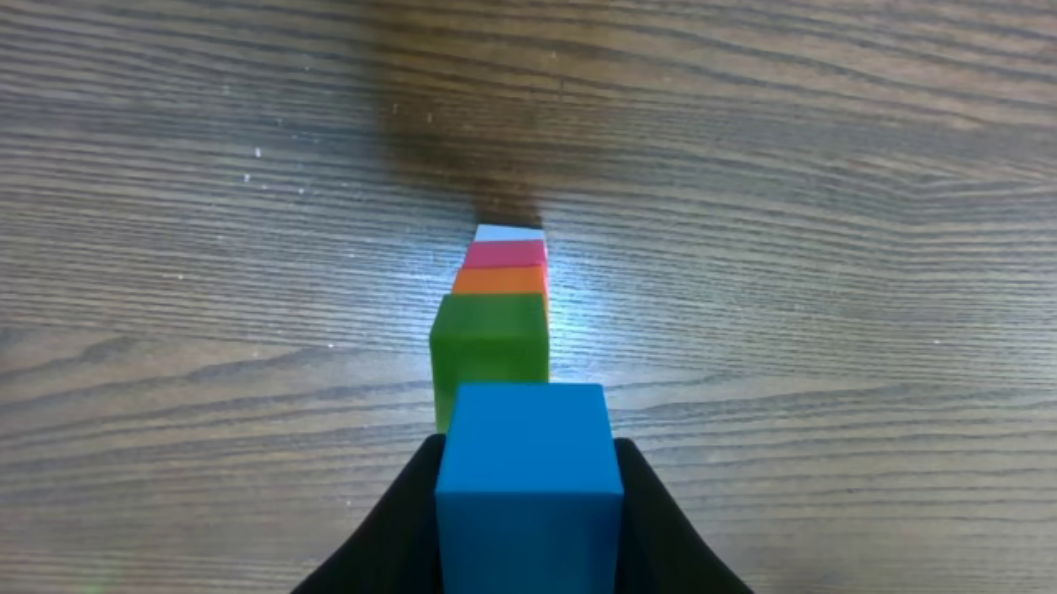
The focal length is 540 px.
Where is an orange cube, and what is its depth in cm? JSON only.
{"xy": [499, 281], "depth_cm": 14.8}
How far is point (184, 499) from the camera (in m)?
0.25
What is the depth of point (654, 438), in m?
0.25
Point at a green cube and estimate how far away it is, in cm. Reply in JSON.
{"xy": [491, 353], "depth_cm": 11.9}
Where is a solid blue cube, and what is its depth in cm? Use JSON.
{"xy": [529, 480], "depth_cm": 8.0}
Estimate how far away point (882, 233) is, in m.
0.22
